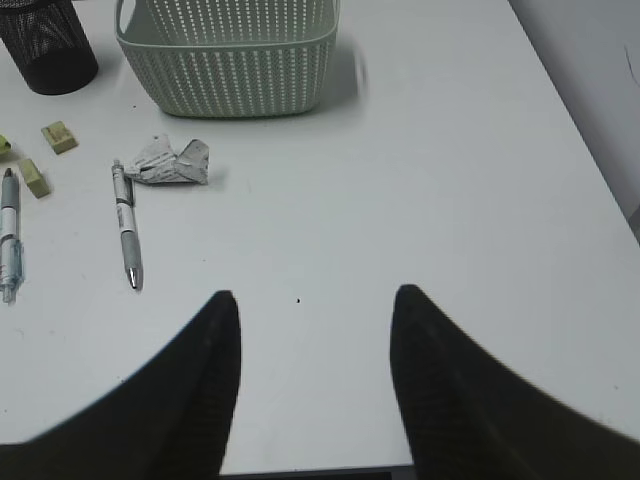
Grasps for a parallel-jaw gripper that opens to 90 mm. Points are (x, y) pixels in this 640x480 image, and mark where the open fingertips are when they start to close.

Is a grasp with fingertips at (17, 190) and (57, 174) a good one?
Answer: Yes

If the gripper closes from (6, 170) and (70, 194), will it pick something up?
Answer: Yes

